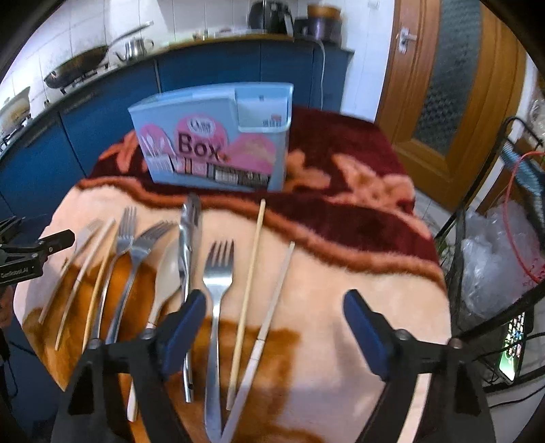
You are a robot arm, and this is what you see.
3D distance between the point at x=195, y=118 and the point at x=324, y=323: 21.3 centimetres.
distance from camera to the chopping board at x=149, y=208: Not in this picture.
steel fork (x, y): x=218, y=273
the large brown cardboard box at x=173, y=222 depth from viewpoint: Large brown cardboard box not found.
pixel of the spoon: x=169, y=273
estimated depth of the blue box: 19.3 centimetres.
